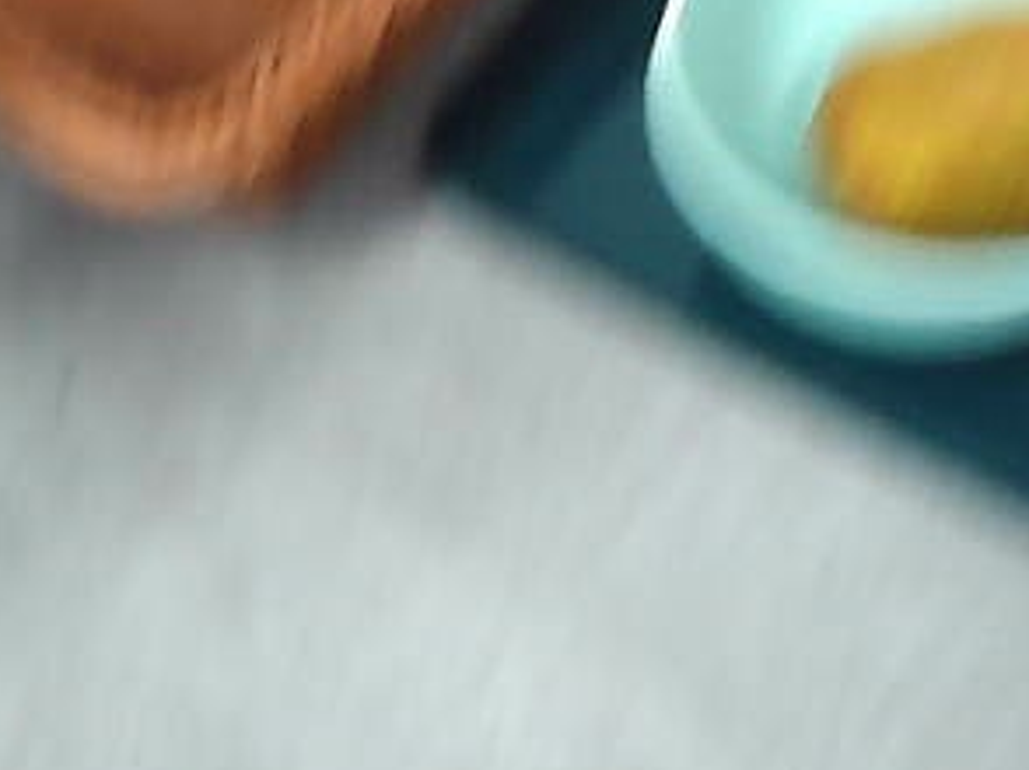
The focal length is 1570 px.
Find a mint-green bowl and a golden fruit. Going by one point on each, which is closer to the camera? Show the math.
Mint-green bowl: pixel (754, 29), depth: about 35.8 cm
Golden fruit: pixel (985, 131), depth: about 32.1 cm
Compare the depths: 32.1 < 35.8
Answer: golden fruit
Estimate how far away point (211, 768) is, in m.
0.354
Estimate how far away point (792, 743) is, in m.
0.327
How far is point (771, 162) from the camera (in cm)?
36.9
